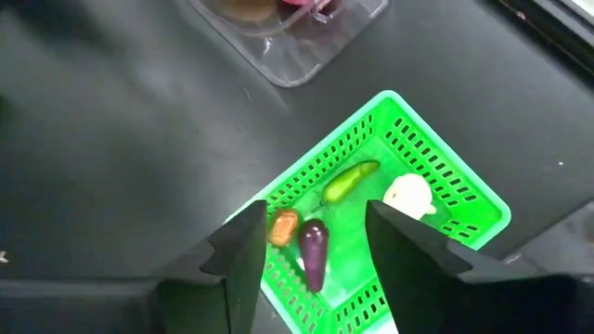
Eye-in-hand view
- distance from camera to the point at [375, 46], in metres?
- About 0.273 m.
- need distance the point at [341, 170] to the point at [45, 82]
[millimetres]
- About 334 mm.
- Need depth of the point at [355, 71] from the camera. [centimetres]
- About 27.2 cm.
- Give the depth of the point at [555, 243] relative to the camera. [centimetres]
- About 22.3 cm.
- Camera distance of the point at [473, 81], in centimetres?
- About 25.4 cm.
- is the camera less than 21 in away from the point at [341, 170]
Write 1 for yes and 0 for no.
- 1
